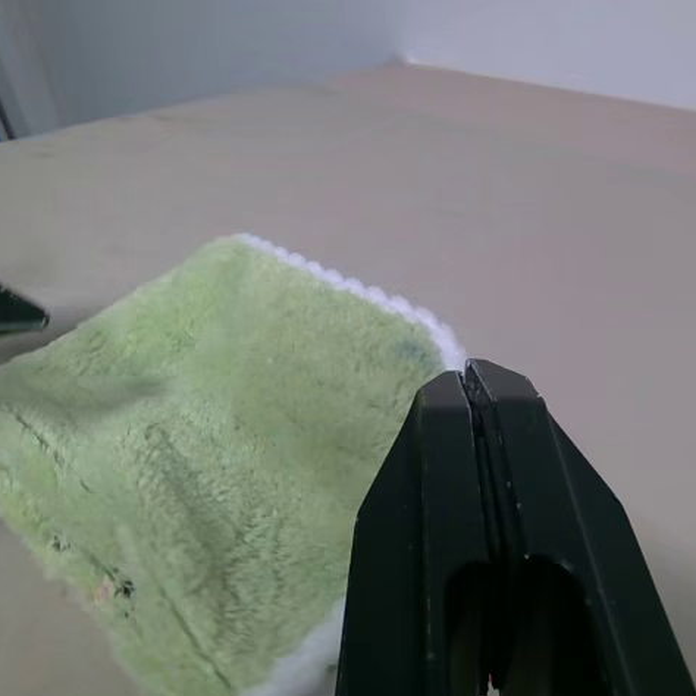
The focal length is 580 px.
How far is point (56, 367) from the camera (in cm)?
19.4
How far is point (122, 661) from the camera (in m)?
0.128
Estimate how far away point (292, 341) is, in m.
0.180
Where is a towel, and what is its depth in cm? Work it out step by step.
Position in the image: (181, 455)
Endpoints: (107, 630), (263, 242)
Size in the image = √((263 - 107)² + (630 - 242)²) = 418 px
Actual size ≈ 12.3 cm
Distance = focal length × actual size / size in the image = 580 × 12.3 / 418 = 17.1 cm
